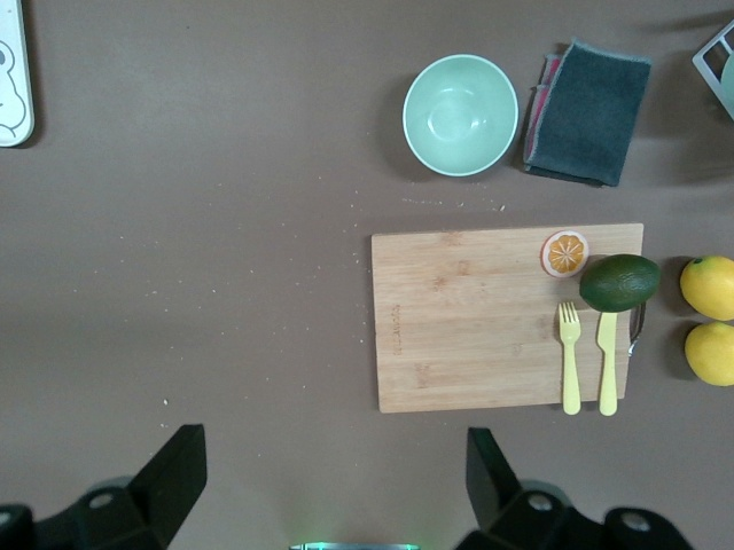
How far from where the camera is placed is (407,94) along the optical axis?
1.502 ft

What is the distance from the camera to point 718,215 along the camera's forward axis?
1.780ft

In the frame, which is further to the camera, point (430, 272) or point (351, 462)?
point (351, 462)

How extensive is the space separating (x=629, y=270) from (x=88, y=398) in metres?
0.692

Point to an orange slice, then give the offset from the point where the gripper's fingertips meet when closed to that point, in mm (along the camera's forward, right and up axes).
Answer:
[563, 254], offset (370, 245, 86)

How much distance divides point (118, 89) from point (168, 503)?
51.7 centimetres

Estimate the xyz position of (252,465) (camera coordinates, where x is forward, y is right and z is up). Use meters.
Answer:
(0.621, -0.165, -0.266)

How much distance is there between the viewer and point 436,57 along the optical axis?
0.494 metres

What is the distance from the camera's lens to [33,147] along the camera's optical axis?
0.510m

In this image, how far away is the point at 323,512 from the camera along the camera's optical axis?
0.644 metres

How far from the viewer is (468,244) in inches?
21.06

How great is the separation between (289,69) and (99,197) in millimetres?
273

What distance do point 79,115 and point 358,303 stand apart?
39.0cm

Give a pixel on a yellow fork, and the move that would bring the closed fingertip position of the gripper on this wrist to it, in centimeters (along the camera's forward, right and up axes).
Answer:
(570,355), offset (40.2, 26.8, -4.2)

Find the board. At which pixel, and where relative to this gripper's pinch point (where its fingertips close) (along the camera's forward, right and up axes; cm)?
[482, 322], offset (39.5, 15.2, 0.2)

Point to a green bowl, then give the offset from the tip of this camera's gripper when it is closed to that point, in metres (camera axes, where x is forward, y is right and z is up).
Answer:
(460, 114), offset (0.333, 0.113, 0.243)

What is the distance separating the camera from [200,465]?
0.144m

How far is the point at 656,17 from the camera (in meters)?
0.488

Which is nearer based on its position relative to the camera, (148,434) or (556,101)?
(556,101)

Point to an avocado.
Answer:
(619, 283)

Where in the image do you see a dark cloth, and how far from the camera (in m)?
(590, 109), 0.494 m

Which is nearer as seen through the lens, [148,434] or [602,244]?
[602,244]

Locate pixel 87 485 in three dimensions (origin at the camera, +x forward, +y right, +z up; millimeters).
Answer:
(624, -401, -297)
